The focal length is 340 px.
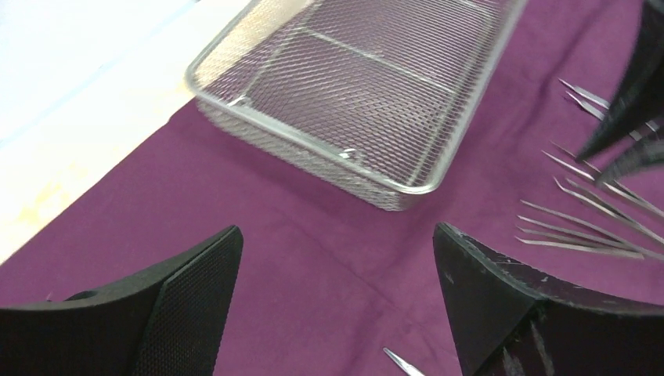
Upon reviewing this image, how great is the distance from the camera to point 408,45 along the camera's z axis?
41.8cm

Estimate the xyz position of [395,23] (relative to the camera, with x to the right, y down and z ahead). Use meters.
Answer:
(0.075, -0.211, 0.433)

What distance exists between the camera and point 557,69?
408 millimetres

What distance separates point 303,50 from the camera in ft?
1.352

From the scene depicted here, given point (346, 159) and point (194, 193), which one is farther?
point (194, 193)

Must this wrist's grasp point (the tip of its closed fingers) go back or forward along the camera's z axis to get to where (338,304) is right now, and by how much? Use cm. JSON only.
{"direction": "forward", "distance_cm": 14.4}

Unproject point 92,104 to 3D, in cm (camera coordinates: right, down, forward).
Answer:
(-27.7, -9.4, 37.7)

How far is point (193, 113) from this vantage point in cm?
37.3

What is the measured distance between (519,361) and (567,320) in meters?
0.023

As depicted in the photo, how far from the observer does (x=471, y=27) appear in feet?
1.417

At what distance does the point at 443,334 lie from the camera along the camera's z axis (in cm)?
28.5

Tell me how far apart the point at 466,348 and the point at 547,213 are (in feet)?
0.913

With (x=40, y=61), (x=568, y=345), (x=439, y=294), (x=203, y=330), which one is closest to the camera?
(x=568, y=345)

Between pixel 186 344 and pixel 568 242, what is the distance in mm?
347

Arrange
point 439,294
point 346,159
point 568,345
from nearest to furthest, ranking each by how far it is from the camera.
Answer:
point 568,345
point 346,159
point 439,294

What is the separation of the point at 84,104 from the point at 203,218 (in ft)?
0.680

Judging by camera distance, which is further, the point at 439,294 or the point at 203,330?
the point at 439,294

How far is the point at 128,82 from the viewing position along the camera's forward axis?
39.1 cm

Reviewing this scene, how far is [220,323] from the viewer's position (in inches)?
4.75

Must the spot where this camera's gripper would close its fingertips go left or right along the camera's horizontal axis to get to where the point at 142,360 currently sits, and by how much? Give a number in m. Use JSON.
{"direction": "left", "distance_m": 0.042}

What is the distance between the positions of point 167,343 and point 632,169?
0.911 ft

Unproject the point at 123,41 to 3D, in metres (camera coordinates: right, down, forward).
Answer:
(-0.270, -0.184, 0.422)

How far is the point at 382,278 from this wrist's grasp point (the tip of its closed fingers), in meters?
0.171

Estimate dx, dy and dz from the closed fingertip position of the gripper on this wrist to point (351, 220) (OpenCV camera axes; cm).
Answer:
(1.3, 1.2, 17.6)

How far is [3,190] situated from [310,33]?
0.368 m

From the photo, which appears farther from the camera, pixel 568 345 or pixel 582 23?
pixel 582 23

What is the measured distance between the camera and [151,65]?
1.318ft
